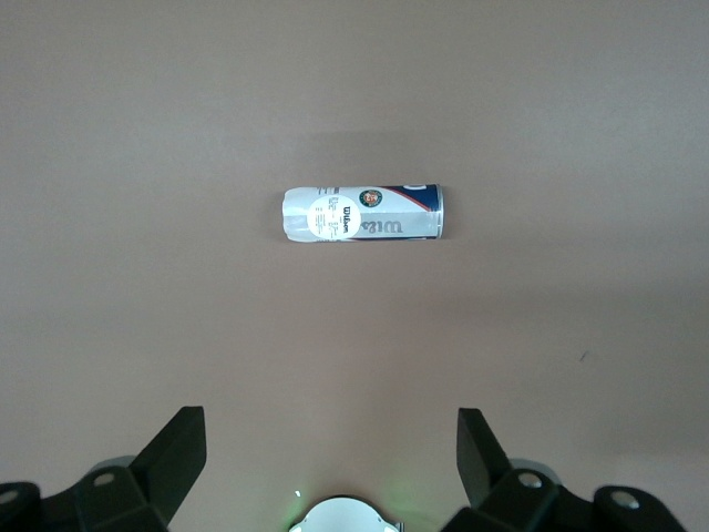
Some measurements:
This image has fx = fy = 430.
In the gripper's frame of reference, is the can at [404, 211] up or down from the jaws' axis, and how much? 10.3 cm up
Measure the sideways offset of the can from the jaws. 6.8 cm to the right
How far away from the viewer does the can sit? roughly 53.7 cm
